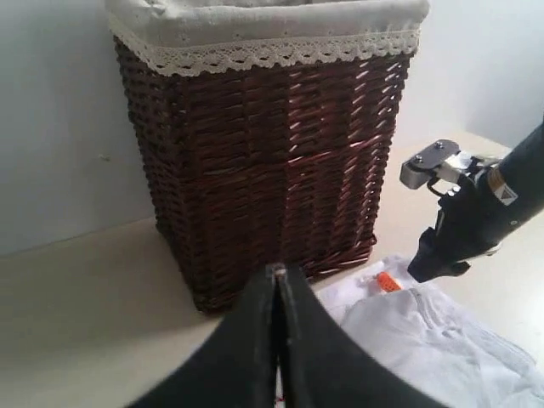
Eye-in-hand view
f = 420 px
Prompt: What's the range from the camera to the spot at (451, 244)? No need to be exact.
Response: 39 centimeters

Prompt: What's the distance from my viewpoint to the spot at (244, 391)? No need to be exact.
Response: 6 centimeters

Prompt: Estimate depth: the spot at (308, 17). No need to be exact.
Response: 35 centimeters

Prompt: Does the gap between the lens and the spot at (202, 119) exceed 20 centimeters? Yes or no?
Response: Yes

